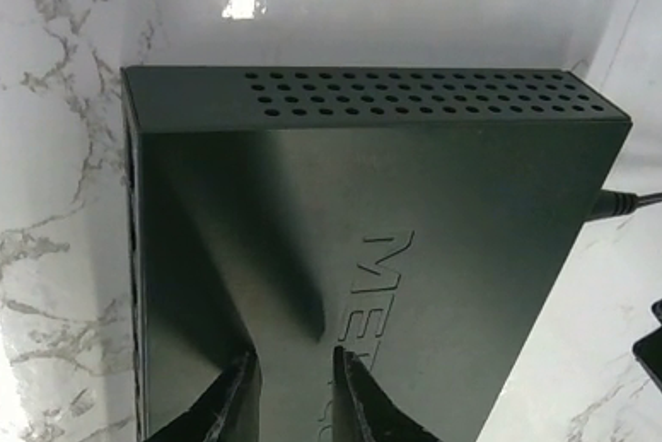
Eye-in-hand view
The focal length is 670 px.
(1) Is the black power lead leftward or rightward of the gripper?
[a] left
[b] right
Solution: [b] right
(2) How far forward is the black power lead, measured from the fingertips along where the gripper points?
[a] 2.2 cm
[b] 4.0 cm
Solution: [b] 4.0 cm
